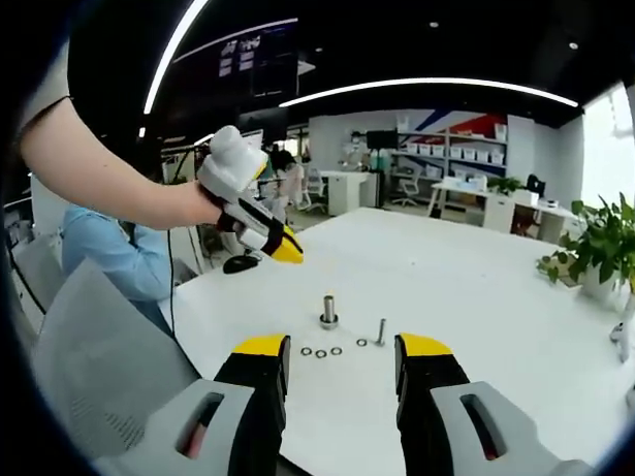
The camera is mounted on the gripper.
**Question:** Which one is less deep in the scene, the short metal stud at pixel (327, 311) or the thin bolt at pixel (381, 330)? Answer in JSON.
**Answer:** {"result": "thin bolt"}

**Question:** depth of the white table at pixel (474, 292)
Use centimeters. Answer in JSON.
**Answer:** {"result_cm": 43.8}

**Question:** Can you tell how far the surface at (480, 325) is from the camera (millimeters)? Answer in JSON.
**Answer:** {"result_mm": 329}

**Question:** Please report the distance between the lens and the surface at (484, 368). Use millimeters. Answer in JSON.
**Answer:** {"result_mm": 234}

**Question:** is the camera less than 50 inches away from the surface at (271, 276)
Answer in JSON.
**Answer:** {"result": true}

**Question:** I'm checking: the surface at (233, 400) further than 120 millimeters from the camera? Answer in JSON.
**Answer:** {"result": false}

